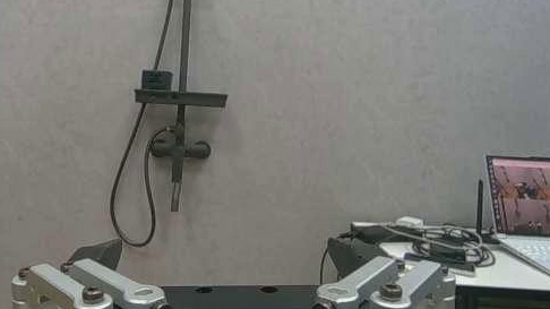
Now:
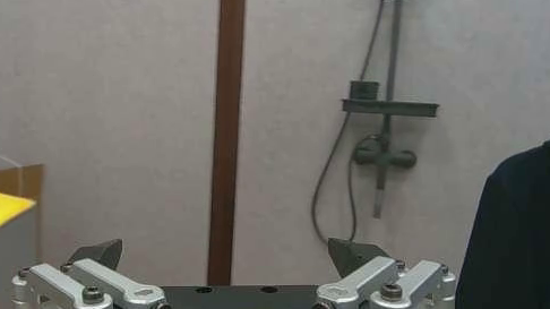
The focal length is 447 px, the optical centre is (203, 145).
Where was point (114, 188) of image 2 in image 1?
out of view
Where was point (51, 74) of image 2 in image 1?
out of view
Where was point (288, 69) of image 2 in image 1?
[78, 56]
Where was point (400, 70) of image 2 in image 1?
[192, 61]
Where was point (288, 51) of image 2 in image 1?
[77, 36]
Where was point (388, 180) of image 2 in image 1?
[184, 172]
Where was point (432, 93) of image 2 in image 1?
[222, 84]
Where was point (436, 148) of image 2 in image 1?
[227, 138]
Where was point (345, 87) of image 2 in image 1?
[139, 77]
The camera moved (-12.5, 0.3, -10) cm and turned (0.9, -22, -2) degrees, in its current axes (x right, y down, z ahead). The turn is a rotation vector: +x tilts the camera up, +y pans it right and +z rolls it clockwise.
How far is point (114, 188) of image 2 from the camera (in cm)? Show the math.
In image 1: out of view, so can't triangulate
Depth ≈ 191.1 cm
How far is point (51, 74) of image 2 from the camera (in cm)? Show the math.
In image 1: out of view, so can't triangulate
Depth ≈ 200.8 cm
